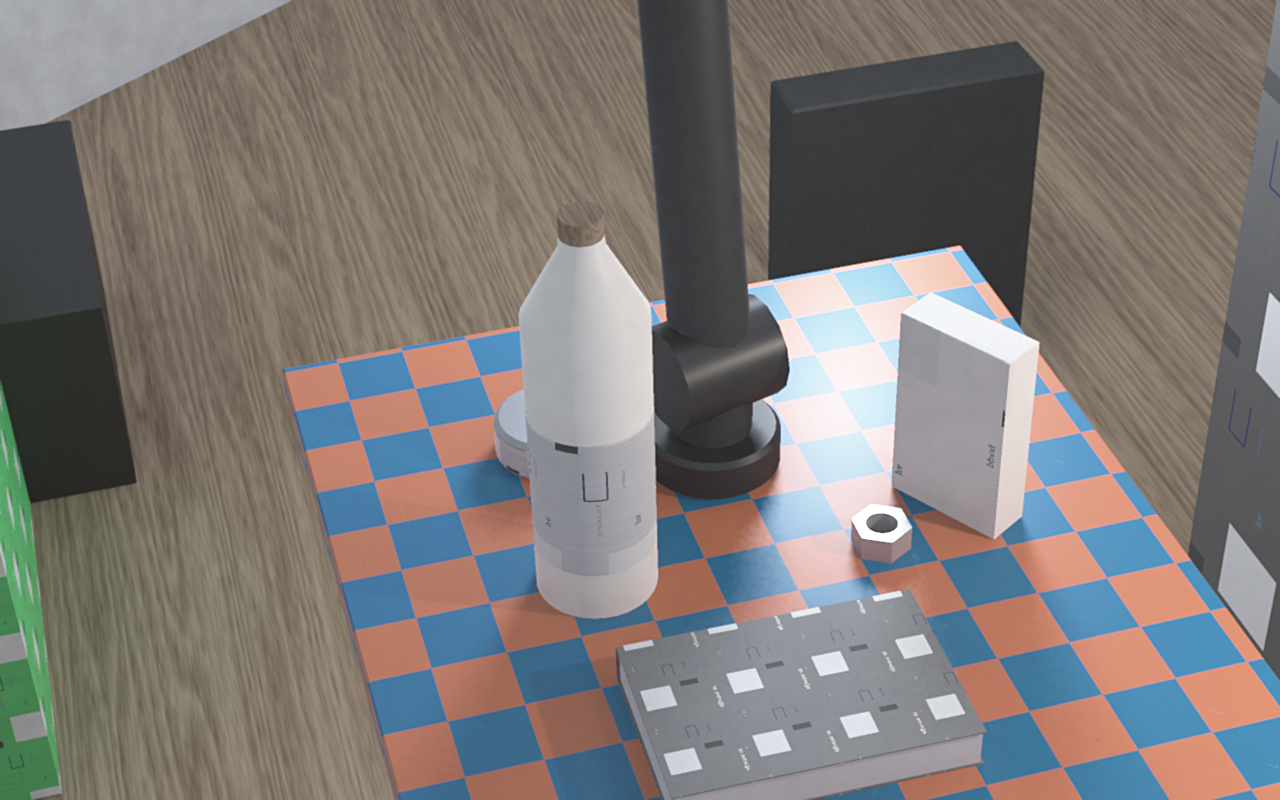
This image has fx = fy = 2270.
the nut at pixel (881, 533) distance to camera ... 1.68 m
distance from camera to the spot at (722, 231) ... 1.61 m
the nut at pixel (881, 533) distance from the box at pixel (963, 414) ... 0.11 m
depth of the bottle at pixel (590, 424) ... 1.51 m
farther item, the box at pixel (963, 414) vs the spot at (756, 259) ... the spot at (756, 259)
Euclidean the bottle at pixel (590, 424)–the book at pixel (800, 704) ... 0.23 m
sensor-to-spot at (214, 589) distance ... 3.03 m
